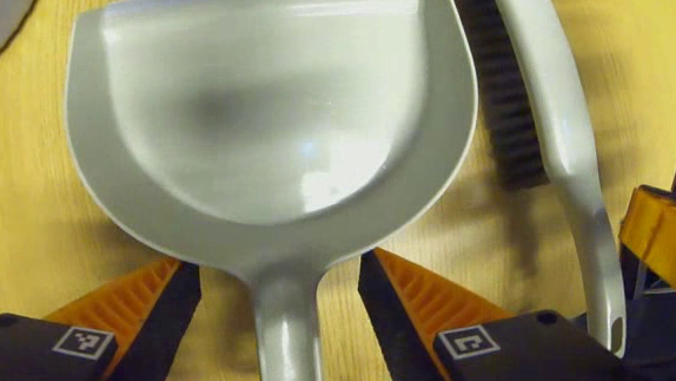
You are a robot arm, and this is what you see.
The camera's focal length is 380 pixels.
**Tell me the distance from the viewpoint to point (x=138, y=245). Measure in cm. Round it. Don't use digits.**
eighteen centimetres

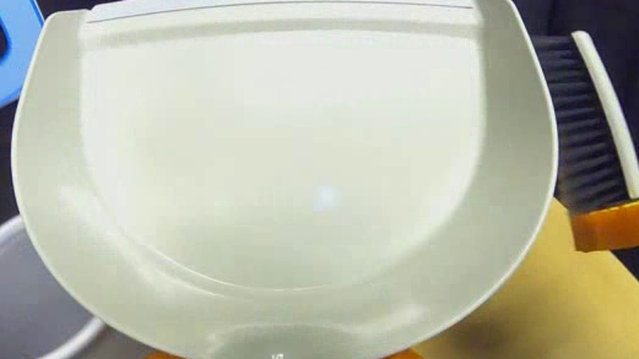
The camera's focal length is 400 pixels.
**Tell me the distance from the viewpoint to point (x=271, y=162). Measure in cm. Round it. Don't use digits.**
fourteen centimetres

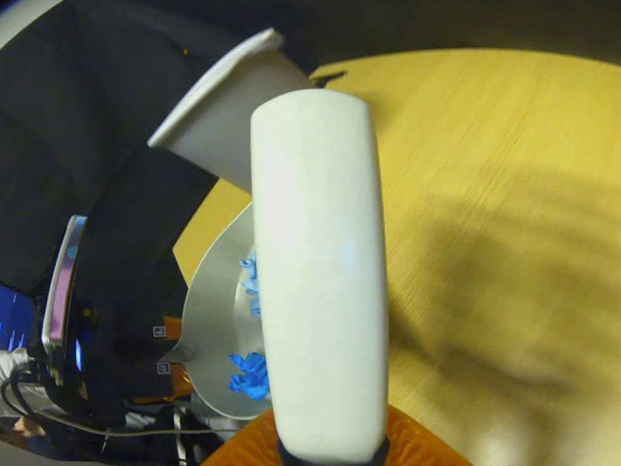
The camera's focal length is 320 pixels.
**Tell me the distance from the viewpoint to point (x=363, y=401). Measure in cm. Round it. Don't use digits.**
eight centimetres

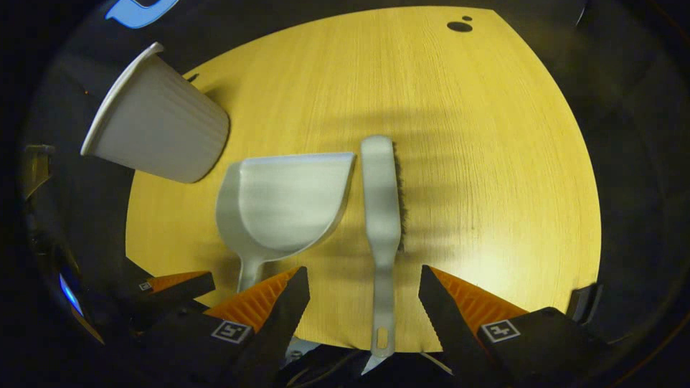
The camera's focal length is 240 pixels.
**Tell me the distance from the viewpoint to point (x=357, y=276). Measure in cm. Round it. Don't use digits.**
twenty-six centimetres

